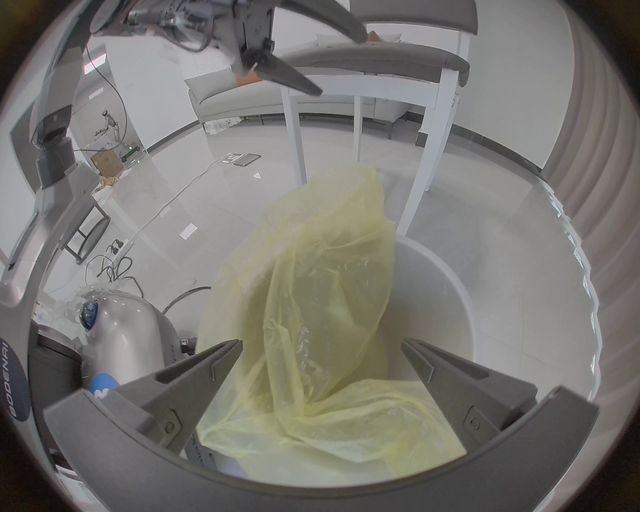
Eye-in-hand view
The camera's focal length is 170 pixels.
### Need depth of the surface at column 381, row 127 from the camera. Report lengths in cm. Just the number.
113.4

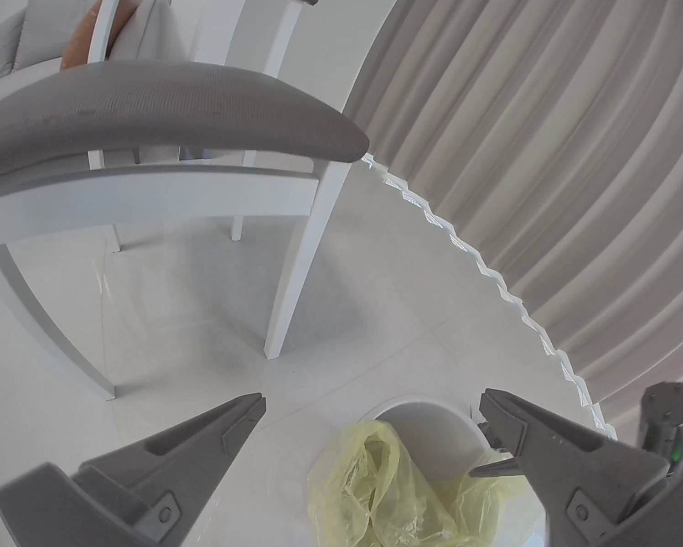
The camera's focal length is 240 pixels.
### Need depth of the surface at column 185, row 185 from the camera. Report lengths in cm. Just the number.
15.3

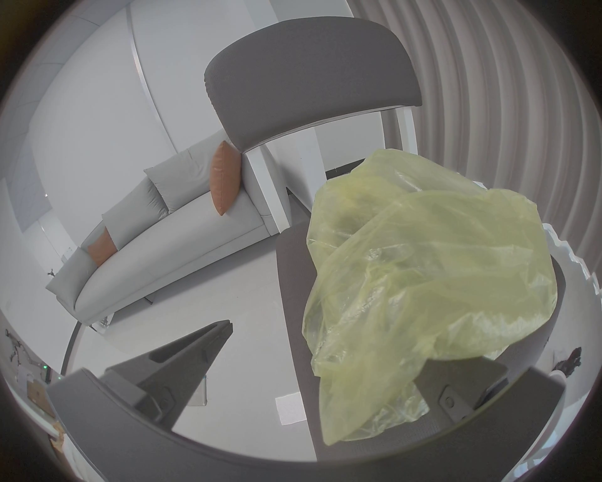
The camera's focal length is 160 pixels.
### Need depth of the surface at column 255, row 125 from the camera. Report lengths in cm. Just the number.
23.3

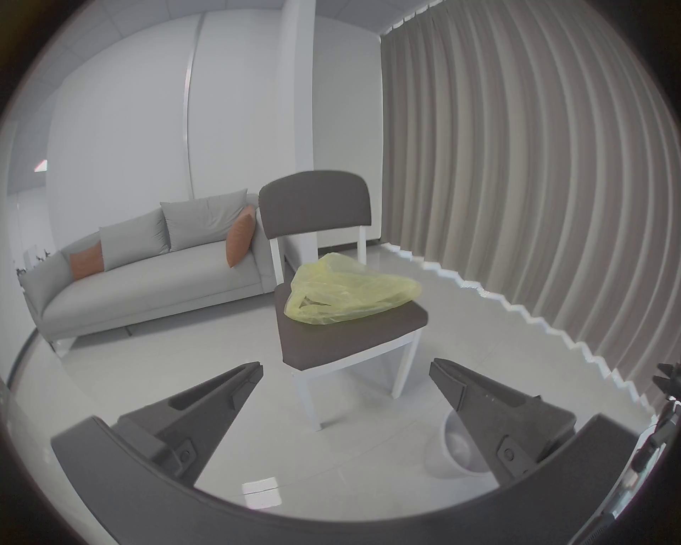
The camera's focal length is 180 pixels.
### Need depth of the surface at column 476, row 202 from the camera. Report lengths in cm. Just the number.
122.8

